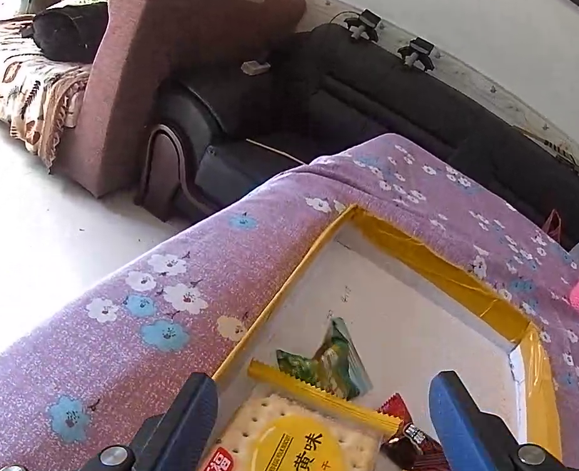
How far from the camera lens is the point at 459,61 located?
1.45m

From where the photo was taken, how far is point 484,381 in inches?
10.70

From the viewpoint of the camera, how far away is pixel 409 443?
18.6 cm

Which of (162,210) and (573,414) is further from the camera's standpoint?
(162,210)

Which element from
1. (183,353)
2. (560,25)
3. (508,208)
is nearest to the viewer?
(183,353)

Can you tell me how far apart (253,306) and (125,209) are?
4.190 ft

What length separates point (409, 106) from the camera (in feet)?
4.59

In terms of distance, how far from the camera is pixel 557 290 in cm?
50.2

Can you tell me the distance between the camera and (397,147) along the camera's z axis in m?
0.64

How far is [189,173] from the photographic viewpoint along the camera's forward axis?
1.26 m

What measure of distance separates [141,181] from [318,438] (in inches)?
54.53

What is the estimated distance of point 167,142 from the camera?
125.3 cm

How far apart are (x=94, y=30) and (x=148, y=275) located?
162.3 centimetres

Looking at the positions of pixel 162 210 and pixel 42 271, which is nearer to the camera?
pixel 42 271

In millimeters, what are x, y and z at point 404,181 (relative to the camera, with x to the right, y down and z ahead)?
(167, -81, 544)

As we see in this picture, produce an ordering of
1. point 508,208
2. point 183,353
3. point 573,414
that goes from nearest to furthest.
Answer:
point 183,353
point 573,414
point 508,208

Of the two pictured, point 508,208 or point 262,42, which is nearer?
point 508,208

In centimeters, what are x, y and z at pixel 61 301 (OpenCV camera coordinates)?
(-66.2, 17.1, 96.3)

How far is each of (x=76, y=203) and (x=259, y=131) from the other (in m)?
0.72

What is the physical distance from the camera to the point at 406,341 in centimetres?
27.5

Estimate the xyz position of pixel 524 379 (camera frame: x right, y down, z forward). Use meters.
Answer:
(0.206, 0.123, 0.276)

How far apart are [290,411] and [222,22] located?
140.1 cm

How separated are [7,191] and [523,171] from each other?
6.523 feet
